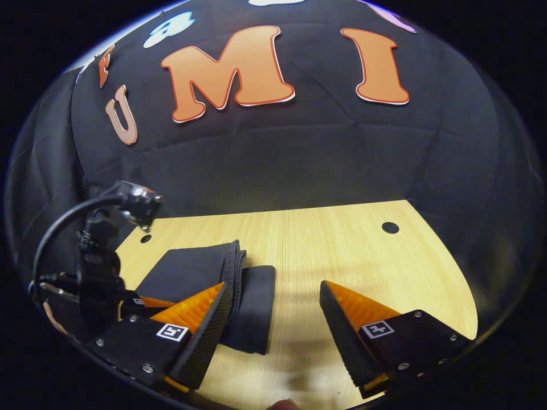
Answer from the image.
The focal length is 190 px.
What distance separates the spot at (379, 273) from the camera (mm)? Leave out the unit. 354
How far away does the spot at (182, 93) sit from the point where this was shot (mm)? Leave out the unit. 386
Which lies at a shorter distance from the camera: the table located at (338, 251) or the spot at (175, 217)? table located at (338, 251)
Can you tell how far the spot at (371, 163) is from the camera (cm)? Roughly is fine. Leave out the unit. 49
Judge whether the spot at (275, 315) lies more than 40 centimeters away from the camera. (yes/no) no
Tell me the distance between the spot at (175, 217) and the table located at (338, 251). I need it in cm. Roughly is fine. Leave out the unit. 65
